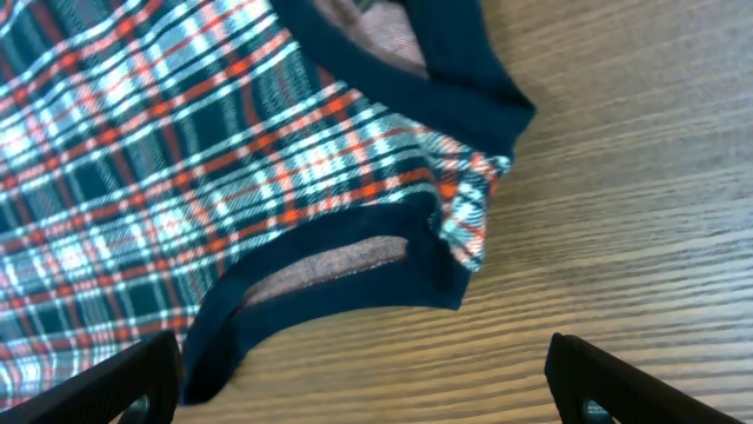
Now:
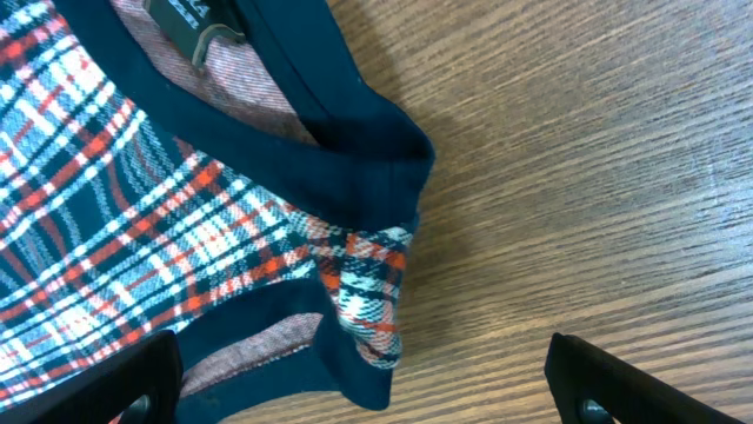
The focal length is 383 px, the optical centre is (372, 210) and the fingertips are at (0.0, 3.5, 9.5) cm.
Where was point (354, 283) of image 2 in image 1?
[468, 193]
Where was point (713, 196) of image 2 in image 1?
[732, 172]
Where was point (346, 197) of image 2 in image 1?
[477, 126]
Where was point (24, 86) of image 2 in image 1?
[198, 6]
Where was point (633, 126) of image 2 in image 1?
[683, 111]
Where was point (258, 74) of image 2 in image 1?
[401, 28]
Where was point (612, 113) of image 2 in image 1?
[669, 99]
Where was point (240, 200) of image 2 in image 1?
[361, 129]
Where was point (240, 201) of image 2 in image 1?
[360, 130]
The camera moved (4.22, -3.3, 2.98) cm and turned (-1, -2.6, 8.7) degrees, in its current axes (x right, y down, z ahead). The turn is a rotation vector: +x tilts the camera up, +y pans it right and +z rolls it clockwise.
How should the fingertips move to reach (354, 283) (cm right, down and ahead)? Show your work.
Same point in image 1: (468, 193)
Lens distortion: small
Corrected for the turn = (468, 193) rotated by (1, 2.6, -8.7) degrees = (483, 170)
Shift in x = 483 - 354 = 129 px
Pixels from centre = 483 - 372 = 111 px
Depth = (focal length * move right - pixels from centre * move ahead) / shift = (383 * 4.22 - 111 * 2.98) / 129 = (1616.26 - 330.78) / 129 = 1285.48 / 129 = 10.0 cm
Right of the camera = (x - centre x) * depth / focal length = (354 - 372) * 10.0 / 383 = -0.5 cm
Down from the camera = (y - centre y) * depth / focal length = (283 - 210) * 10.0 / 383 = 1.9 cm
Offset = (right, down, depth) - fingertips = (-0.5, 1.9, 10.0) - (0.0, 3.5, 9.5) = (-0.5, -1.6, 0.5) cm
Is that point where the fingertips would close? maybe
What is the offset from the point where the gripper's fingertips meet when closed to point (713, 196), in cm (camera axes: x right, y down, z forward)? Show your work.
Same point in image 1: (732, 172)
Lens distortion: small
Corrected for the turn = (732, 172) rotated by (1, 2.6, -8.7) degrees = (756, 105)
Shift in y = 105 - 196 = -91 px
Pixels from centre = 105 - 210 = -105 px
Depth = (focal length * move down - pixels from centre * move ahead) / shift = (383 * (-3.3) - (-105) * 2.98) / (-91) = (-1263.9 - (-312.9)) / (-91) = -951 / (-91) = 10.5 cm
Right of the camera = (x - centre x) * depth / focal length = (713 - 372) * 10.5 / 383 = 9.3 cm
Down from the camera = (y - centre y) * depth / focal length = (196 - 210) * 10.5 / 383 = -0.4 cm
Offset = (right, down, depth) - fingertips = (9.3, -0.4, 10.5) - (0.0, 3.5, 9.5) = (9.3, -3.9, 1.0) cm
Is that point where the fingertips would close? no
